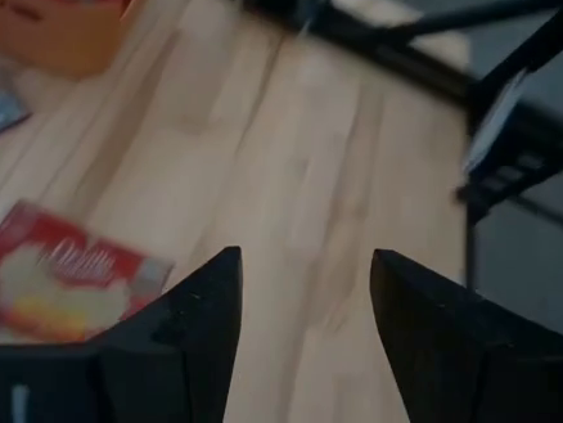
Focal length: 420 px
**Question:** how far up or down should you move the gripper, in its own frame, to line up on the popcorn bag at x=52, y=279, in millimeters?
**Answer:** Down 146 mm.

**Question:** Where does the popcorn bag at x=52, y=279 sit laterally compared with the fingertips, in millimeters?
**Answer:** Left 213 mm.

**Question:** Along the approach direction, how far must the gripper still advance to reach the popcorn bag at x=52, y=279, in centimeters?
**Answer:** 23.2 cm.

